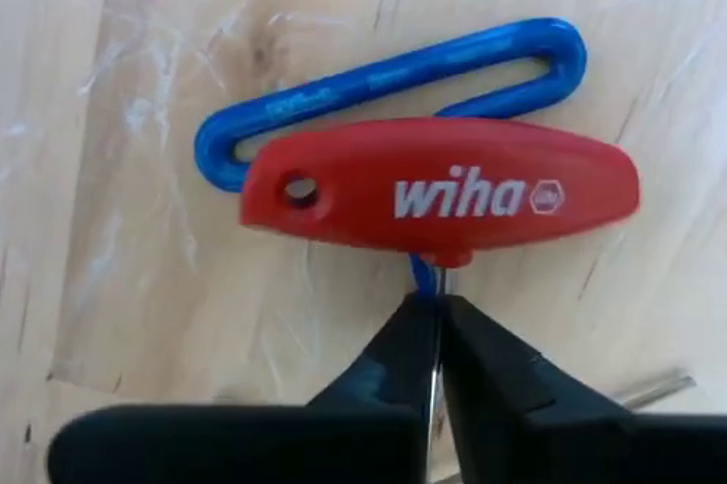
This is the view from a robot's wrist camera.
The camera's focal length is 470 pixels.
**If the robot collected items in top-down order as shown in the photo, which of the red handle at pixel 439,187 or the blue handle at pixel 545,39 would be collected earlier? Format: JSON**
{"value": "the blue handle"}

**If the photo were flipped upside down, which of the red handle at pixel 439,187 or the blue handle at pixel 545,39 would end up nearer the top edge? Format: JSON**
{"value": "the red handle"}

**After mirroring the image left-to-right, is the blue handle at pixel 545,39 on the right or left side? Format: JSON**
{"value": "left"}

